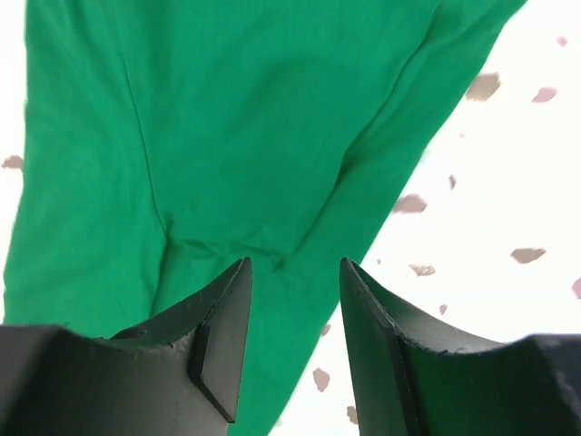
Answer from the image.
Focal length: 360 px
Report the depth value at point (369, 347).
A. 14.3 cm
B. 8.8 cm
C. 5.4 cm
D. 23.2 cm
B.
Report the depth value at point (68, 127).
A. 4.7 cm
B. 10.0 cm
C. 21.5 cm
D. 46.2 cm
C.
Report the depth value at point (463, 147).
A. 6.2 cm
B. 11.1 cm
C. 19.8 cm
C.
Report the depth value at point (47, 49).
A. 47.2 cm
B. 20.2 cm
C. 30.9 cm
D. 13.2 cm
B.
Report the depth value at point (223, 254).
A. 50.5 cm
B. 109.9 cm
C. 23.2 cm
C.
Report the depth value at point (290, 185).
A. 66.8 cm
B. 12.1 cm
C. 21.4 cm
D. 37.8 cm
C.
